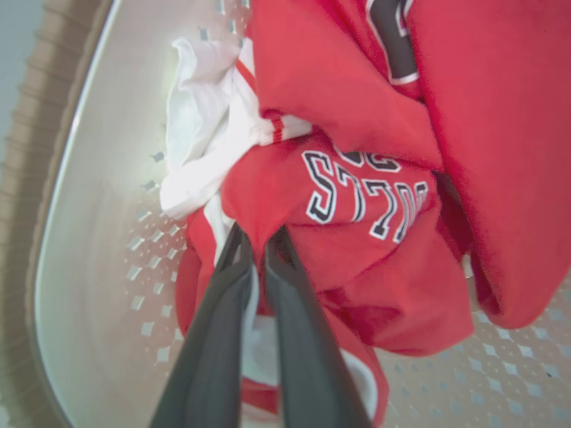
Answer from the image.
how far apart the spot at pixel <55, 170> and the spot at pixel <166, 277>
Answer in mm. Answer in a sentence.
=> The Euclidean distance from the spot at pixel <55, 170> to the spot at pixel <166, 277> measures 78 mm.
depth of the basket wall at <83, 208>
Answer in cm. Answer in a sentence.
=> The estimated depth of the basket wall at <83, 208> from the camera is 10.3 cm.
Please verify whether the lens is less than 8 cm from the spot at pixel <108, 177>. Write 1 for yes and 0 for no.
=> 0
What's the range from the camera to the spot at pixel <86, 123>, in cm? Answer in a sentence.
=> The spot at pixel <86, 123> has a depth from the camera of 9.3 cm.
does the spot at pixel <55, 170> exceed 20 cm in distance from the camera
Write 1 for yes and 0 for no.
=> 0
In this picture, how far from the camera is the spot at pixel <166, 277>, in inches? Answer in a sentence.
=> The estimated depth of the spot at pixel <166, 277> from the camera is 5.9 in.
